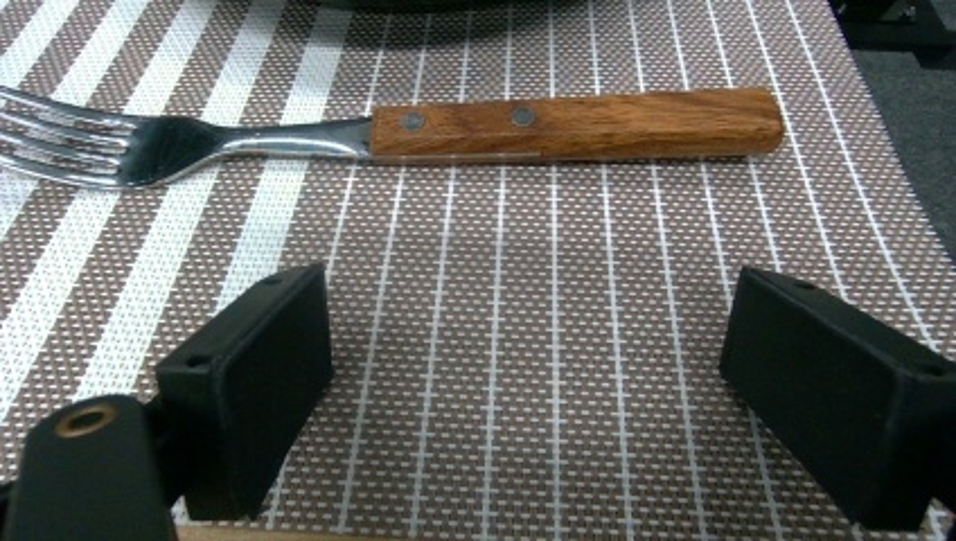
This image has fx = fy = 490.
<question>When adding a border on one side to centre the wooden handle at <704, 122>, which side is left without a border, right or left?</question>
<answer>left</answer>
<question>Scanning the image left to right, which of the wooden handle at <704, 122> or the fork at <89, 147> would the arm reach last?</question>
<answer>the wooden handle</answer>
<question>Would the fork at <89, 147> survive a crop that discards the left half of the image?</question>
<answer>no</answer>
